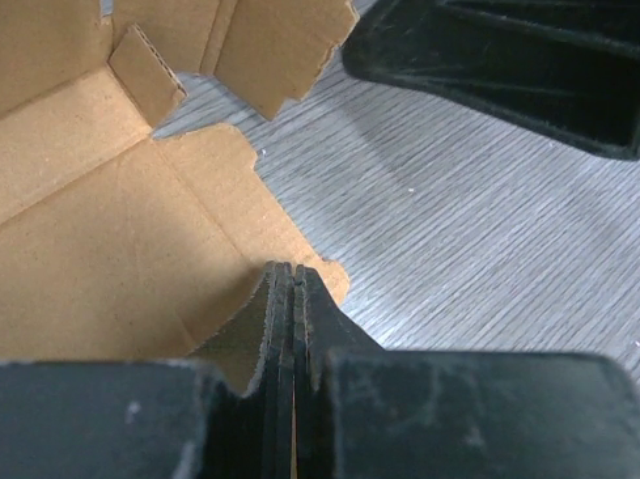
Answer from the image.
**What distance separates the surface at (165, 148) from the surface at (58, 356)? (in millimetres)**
I'd say 64 mm.

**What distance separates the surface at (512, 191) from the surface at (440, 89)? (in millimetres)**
I'd say 78 mm.

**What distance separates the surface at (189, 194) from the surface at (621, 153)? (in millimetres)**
I'd say 110 mm.

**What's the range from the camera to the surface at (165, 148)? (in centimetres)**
I'd estimate 14.9 cm.

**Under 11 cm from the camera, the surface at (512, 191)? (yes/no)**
no

